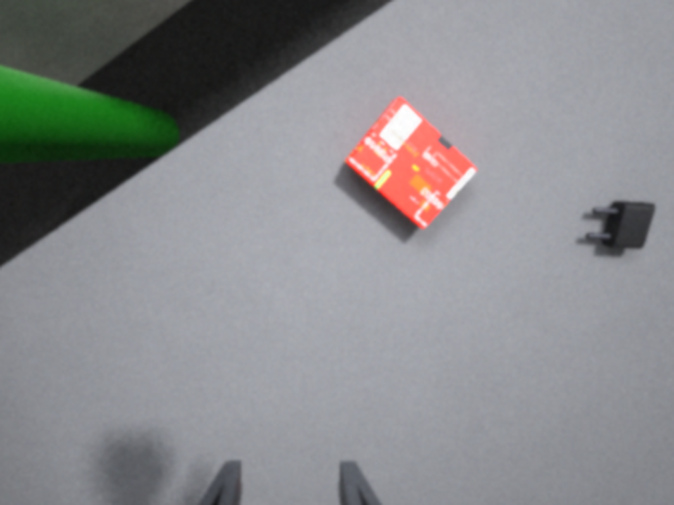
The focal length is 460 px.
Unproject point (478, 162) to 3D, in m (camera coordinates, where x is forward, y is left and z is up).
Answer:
(0.362, -0.103, 0.064)

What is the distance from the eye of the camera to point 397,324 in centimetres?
38.4

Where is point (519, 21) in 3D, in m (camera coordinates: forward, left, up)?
(0.345, -0.121, 0.153)

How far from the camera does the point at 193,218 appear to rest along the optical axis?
1.156 feet

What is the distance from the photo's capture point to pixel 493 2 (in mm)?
341

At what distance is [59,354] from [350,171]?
29.0cm

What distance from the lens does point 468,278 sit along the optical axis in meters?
0.38

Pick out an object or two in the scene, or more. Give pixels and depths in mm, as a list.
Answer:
- charger (624, 224): 363 mm
- box (411, 162): 332 mm

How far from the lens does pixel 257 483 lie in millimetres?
407

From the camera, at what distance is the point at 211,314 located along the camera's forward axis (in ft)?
1.21

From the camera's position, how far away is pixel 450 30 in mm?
342

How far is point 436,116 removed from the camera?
13.88 inches
